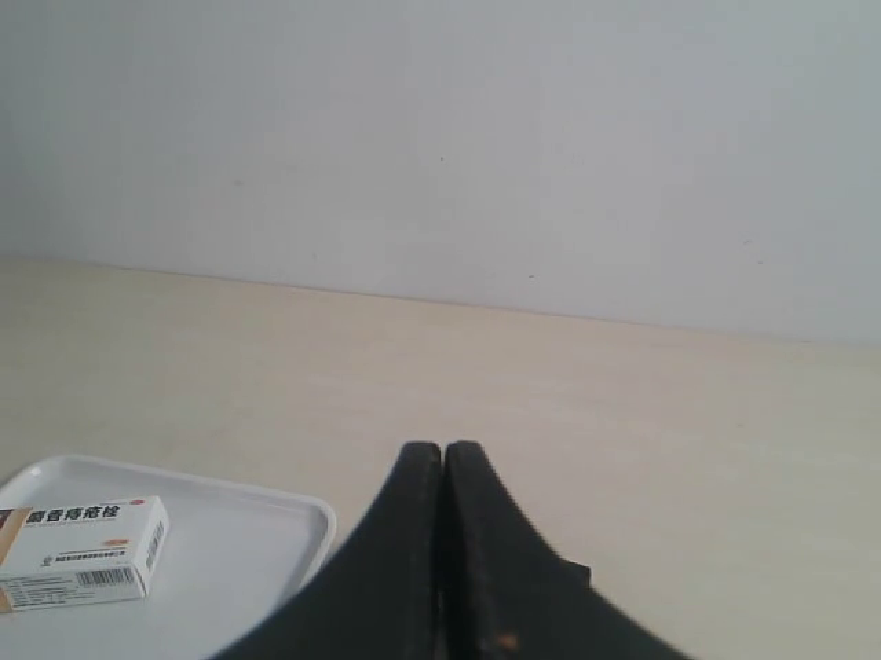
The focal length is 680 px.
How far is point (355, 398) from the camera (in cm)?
59.8
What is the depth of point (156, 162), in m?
0.731
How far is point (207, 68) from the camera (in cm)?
65.3
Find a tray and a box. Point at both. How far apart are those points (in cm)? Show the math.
Tray: at (262, 531), depth ~ 47.1 cm
Box: at (83, 552), depth ~ 41.5 cm
Difference in the image plane ~ 9.4 cm
Depth difference = 47.1 - 41.5 = 5.6 cm
Distance = sqrt(difference in the image plane**2 + depth difference**2) = sqrt(9.4**2 + 5.6**2) = 10.9 cm
